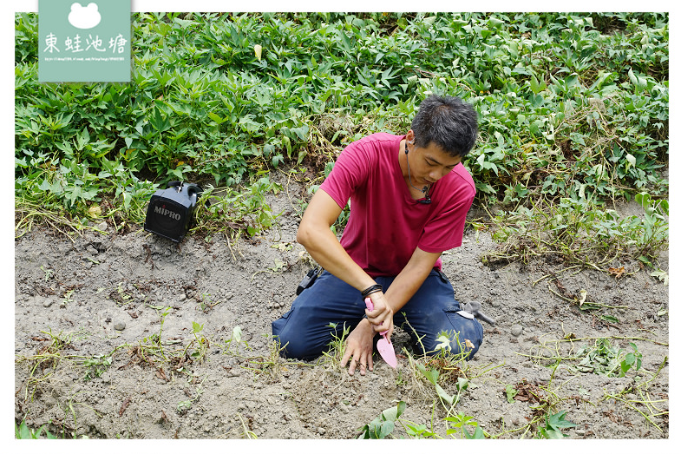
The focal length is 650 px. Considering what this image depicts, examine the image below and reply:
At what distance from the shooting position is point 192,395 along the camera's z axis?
90.8 inches

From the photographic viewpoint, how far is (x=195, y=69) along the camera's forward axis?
387 cm

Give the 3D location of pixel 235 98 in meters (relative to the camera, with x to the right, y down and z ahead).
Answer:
(-0.59, -0.73, 3.66)

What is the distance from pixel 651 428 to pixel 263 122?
7.97 ft

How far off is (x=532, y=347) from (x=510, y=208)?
3.37 feet

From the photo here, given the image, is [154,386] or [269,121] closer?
[154,386]

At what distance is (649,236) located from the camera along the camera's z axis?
309 cm

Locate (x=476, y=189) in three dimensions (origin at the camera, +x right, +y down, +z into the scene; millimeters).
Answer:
(744, -204, 3533)

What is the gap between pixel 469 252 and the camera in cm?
327

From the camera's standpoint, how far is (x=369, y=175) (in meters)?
2.44

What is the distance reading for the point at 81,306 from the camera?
2941 mm

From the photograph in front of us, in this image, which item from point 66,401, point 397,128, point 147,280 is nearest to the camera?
point 66,401

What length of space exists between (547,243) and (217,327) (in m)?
1.64

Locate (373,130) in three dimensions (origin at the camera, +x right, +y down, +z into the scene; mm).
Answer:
(184, -539, 3617)

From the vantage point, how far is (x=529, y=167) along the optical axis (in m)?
3.57

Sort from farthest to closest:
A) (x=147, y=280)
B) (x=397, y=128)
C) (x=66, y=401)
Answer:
(x=397, y=128)
(x=147, y=280)
(x=66, y=401)

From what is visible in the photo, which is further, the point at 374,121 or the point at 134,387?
the point at 374,121

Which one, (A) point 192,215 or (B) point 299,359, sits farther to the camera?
(A) point 192,215

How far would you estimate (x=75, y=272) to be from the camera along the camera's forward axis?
10.2 ft

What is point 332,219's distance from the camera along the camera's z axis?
2.35m

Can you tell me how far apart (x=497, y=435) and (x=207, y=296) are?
58.3 inches

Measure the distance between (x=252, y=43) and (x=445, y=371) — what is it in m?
2.56

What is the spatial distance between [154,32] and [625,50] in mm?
3065
